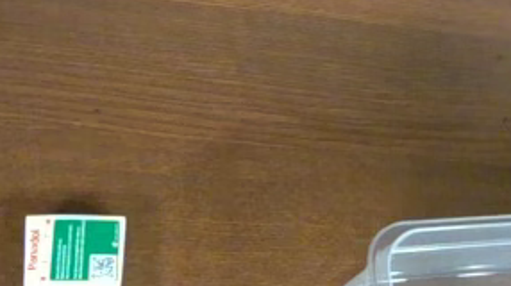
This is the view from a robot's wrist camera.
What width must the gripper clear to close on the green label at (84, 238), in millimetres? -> 33mm
